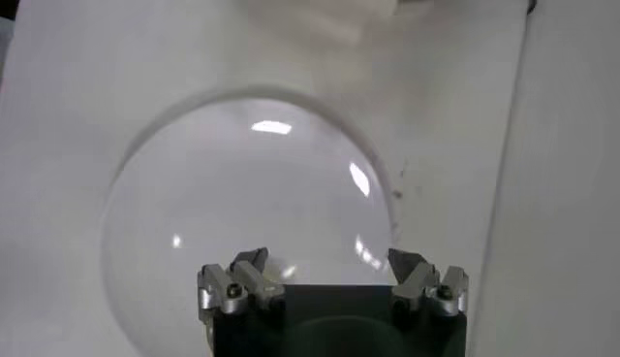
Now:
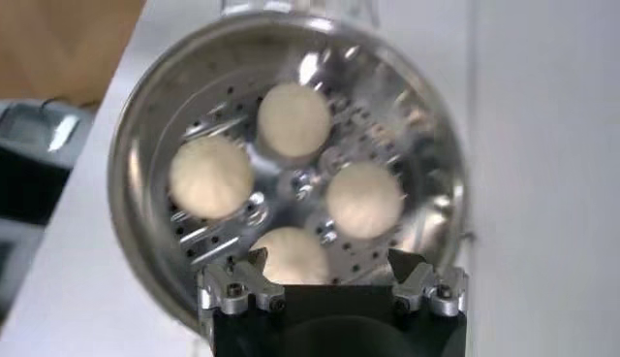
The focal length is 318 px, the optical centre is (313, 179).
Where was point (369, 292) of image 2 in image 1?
on the gripper
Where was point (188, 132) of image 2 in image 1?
out of view
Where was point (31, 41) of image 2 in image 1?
out of view
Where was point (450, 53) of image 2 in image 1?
out of view
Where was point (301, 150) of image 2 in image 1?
out of view
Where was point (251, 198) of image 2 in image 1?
out of view
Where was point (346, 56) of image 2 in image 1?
out of view
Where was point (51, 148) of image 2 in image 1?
out of view
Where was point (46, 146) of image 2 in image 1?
out of view
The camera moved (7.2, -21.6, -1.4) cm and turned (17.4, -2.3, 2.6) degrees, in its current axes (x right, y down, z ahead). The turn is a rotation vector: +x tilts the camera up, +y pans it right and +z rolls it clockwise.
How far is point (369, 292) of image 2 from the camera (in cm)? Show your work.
Same point in image 1: it moves with the camera, so can't triangulate
Depth ≈ 16.1 cm
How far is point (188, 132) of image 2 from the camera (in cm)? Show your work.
Same point in image 1: out of view, so can't triangulate
Depth ≈ 32.5 cm
